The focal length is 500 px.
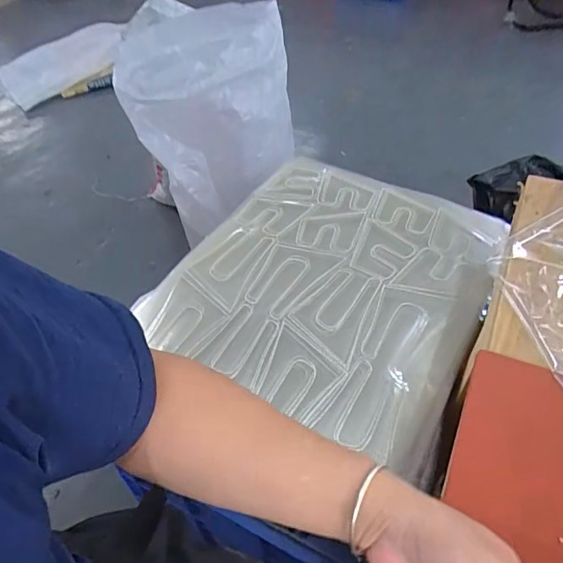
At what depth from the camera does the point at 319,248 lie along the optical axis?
2.707 ft

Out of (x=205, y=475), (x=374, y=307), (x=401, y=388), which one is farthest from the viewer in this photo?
(x=374, y=307)

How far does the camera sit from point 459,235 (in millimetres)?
825

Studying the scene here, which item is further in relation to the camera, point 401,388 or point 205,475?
point 401,388

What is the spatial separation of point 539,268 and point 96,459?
51.7 cm

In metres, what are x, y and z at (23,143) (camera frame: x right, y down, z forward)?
(-1.266, -0.678, 2.431)

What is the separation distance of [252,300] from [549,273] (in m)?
0.403

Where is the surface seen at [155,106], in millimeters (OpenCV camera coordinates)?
(-290, -401, 1138)

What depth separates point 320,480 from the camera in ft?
1.048

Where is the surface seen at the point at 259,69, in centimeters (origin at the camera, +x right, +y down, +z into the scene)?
(-4.8, -45.7, 107.0)

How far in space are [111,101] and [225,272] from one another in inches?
71.71

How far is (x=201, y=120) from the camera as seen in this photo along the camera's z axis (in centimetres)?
111.5

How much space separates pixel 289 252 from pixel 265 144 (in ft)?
1.438

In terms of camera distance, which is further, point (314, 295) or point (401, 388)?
point (314, 295)

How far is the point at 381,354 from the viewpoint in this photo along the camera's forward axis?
67.7 centimetres

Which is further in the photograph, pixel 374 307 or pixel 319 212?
pixel 319 212

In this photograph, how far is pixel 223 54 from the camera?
1017 millimetres

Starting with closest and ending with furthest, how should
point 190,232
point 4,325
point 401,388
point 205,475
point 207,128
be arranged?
point 4,325 → point 205,475 → point 401,388 → point 207,128 → point 190,232

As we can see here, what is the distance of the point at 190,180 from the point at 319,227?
1.539 feet

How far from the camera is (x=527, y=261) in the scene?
0.583 m

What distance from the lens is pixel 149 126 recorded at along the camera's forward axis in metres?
1.164

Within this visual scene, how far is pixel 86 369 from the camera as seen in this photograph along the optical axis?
25.3 cm

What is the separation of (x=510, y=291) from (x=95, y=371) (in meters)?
0.464
